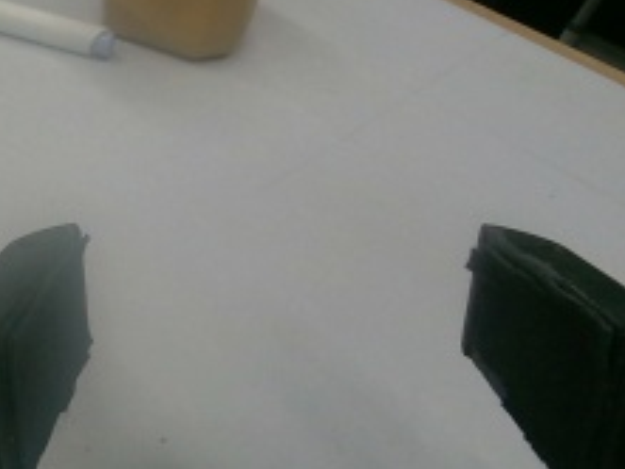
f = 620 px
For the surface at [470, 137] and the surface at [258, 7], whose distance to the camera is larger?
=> The surface at [258, 7], by depth.
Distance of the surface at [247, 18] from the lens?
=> 274mm.
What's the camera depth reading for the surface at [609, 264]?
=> It's roughly 247mm from the lens.
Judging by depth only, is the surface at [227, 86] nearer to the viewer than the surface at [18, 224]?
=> No
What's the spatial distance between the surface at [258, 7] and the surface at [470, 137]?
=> Around 137mm, point to point.
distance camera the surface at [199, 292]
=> 169mm.
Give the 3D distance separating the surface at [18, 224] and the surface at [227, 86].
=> Estimated: 123mm.
